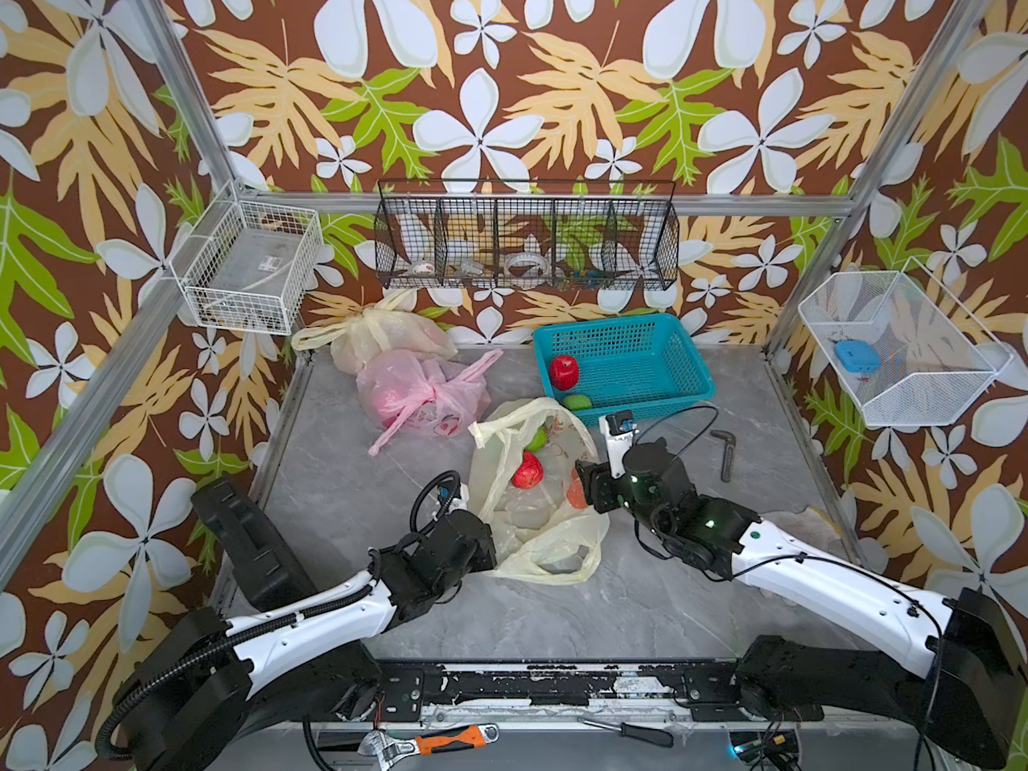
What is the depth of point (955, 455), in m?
0.740
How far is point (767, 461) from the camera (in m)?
1.044
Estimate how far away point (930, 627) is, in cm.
42.7
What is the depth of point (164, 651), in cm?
44.2
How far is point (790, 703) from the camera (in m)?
0.625
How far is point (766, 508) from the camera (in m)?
0.971
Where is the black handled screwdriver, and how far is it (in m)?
(658, 735), 0.713 m
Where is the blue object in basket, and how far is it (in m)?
(857, 355), 0.849 m
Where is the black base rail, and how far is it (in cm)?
(402, 690), 75.6 cm
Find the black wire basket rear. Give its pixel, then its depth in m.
(441, 233), 0.979 m
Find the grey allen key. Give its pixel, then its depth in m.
(725, 470), 1.006 m
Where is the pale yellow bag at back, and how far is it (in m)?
(388, 324), 1.070 m
